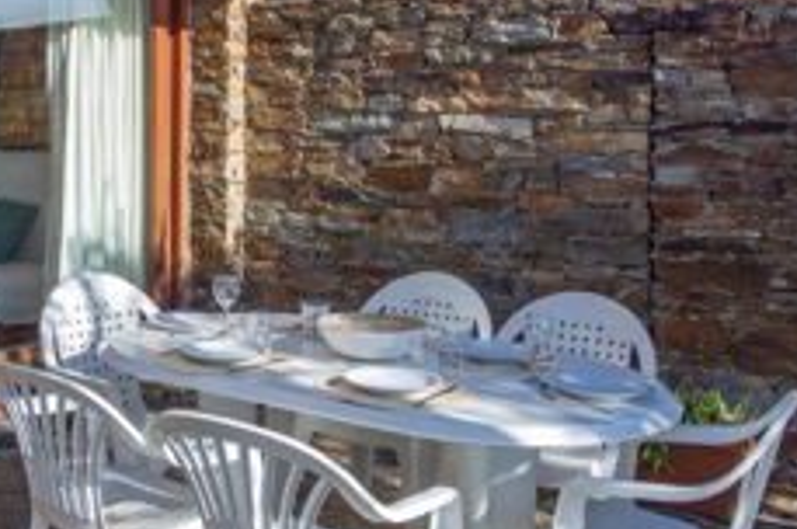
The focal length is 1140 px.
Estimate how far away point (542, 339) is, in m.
3.795
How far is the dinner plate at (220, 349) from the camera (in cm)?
302.1
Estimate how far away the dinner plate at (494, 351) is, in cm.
310.5
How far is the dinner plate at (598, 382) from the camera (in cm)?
282.5
